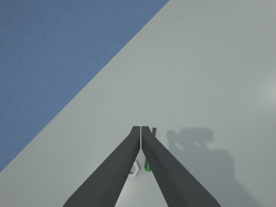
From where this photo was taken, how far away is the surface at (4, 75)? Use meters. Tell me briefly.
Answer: 1.359m from the camera.
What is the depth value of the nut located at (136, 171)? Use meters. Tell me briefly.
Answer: Somewhere near 0.284m.
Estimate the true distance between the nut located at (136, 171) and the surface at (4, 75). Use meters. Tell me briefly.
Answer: About 1.794m, straight-line.
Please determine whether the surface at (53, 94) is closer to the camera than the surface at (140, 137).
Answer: no
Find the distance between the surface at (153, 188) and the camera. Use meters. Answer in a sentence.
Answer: It's about 0.284m away.
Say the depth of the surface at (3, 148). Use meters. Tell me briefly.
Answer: Close to 1.043m.
